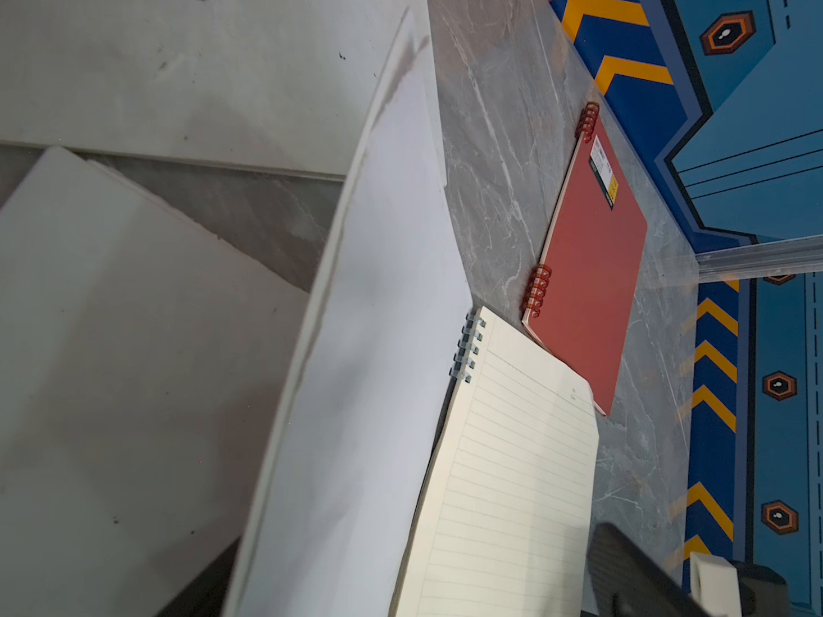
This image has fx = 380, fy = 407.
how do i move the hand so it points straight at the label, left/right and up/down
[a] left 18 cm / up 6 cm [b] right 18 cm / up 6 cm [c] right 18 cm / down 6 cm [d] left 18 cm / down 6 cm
b
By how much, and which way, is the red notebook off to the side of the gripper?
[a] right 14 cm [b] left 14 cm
a
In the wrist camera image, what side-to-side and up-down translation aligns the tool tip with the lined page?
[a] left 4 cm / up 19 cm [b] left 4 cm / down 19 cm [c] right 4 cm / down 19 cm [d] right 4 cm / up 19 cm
c
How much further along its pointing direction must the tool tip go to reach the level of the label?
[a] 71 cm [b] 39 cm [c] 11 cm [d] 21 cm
b
